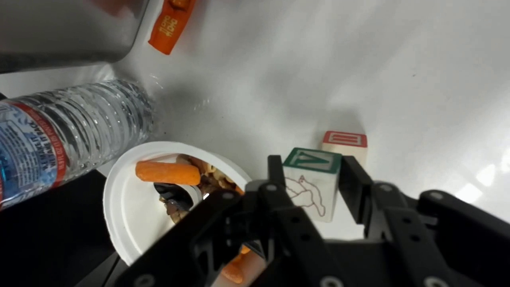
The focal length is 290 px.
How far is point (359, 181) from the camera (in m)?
0.139
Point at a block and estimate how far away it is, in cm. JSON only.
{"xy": [348, 144], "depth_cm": 19.8}
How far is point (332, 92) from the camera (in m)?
0.213
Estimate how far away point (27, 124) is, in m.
0.165
